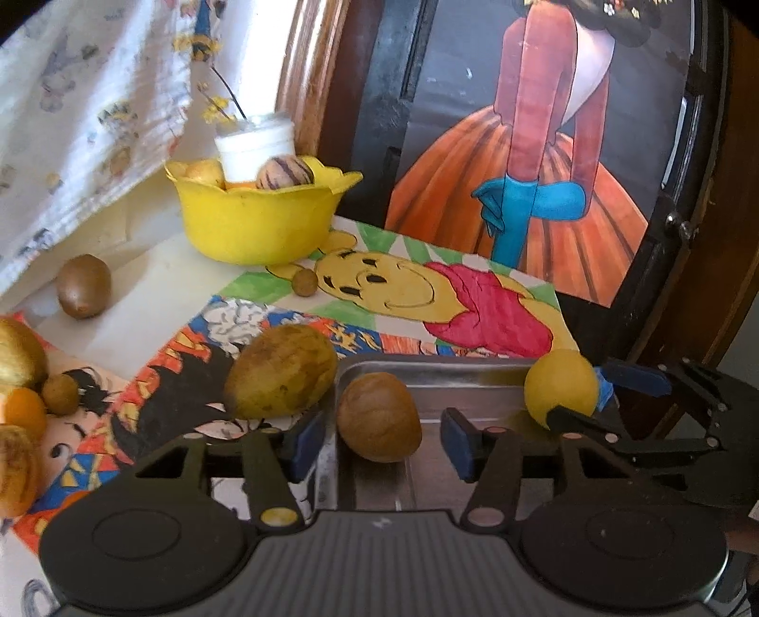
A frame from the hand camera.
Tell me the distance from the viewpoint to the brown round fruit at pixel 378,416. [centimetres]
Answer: 17 centimetres
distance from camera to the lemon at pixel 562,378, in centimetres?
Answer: 21 centimetres
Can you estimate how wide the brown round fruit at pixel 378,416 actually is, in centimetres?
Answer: 4 centimetres
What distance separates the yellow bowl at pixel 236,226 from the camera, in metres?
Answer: 0.29 metres
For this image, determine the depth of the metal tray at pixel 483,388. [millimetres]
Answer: 257 millimetres
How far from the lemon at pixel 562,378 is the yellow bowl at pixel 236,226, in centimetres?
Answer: 29 centimetres
